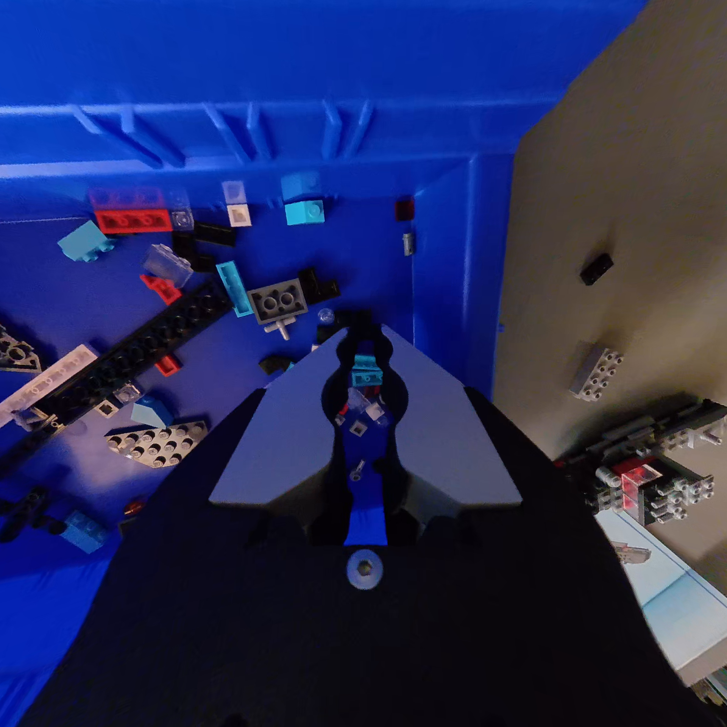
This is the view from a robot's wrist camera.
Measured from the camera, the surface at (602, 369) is 7.3 in away.
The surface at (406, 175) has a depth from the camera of 4.3 in.
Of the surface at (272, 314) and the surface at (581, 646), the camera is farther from the surface at (272, 314).
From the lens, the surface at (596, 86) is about 5.5 in away.
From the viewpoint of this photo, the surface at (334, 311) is 6.0 in away.
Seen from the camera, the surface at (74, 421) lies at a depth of 5.7 in.
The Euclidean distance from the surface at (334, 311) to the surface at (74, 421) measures 5.3 in.
